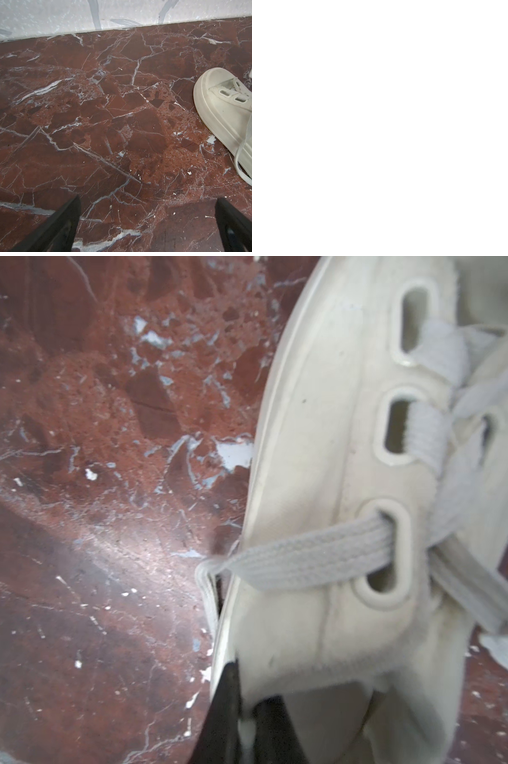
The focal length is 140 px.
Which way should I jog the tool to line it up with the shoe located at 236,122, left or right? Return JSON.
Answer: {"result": "right"}
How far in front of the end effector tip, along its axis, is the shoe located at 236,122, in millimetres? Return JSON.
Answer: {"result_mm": 148}
